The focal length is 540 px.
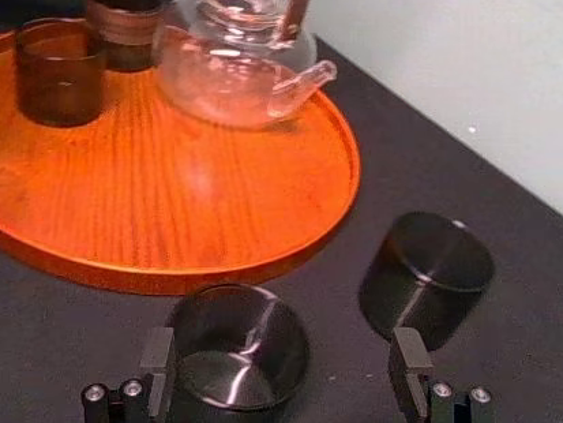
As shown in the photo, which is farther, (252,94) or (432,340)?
(252,94)

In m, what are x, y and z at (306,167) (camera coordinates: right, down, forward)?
(0.020, -0.036, 0.439)

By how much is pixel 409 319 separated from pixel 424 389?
166 millimetres

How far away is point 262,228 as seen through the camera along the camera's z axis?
37.6cm

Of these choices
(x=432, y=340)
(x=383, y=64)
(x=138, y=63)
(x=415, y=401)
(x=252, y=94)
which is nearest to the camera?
(x=415, y=401)

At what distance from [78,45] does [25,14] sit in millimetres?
156

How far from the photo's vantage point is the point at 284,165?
1.425 ft

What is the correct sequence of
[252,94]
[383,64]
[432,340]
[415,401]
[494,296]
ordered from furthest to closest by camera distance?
[383,64], [252,94], [494,296], [432,340], [415,401]

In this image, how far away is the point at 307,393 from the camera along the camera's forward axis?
0.972 ft

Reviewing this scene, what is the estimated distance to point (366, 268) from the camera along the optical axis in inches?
14.82

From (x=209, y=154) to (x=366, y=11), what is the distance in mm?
292

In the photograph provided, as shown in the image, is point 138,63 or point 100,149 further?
point 138,63

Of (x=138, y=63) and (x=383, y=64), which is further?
(x=383, y=64)

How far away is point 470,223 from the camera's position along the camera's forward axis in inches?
17.31

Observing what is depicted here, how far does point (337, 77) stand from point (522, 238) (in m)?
0.256

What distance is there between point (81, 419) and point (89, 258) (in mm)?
97

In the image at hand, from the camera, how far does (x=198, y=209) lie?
0.375 m

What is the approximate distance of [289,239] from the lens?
37.3 centimetres

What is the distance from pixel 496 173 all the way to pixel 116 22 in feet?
1.208

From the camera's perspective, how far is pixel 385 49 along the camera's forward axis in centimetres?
59.2

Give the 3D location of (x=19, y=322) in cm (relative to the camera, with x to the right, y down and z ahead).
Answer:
(-13.8, 5.9, 28.1)

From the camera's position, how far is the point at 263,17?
417 mm

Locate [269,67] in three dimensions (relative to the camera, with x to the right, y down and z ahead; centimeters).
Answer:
(-1.0, -11.4, 42.0)
